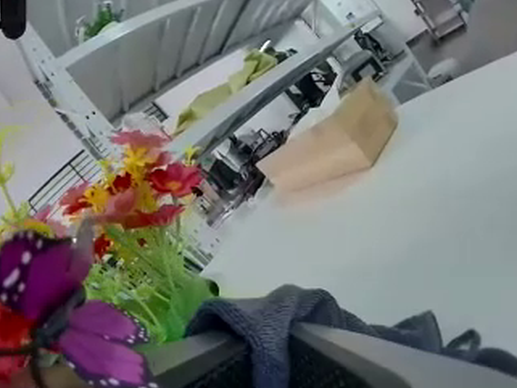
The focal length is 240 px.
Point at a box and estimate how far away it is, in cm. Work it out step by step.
Position in the image: (345, 142)
Endpoints: (316, 123), (352, 171)
Size in the image = sqrt((352 - 316)^2 + (171 - 123)^2) = 60 px
Real size ≈ 7.8 cm
Distance from the camera = focal length * real size / size in the image = 240 * 7.8 / 60 = 31.2 cm
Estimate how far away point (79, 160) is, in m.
5.193
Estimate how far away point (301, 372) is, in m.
0.084
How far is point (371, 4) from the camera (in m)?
1.441
